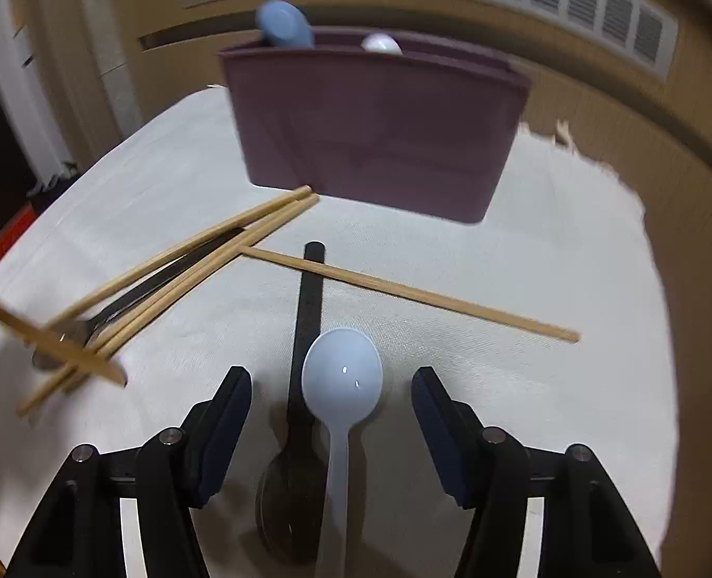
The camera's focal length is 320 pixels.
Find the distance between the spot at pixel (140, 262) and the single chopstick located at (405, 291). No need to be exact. 17 cm
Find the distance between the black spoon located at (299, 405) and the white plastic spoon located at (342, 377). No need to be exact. 2 cm
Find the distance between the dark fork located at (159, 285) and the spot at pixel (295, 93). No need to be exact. 14 cm
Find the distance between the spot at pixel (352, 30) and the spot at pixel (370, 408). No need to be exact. 25 cm
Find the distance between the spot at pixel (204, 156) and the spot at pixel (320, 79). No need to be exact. 16 cm
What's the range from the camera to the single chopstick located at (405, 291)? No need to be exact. 17 cm
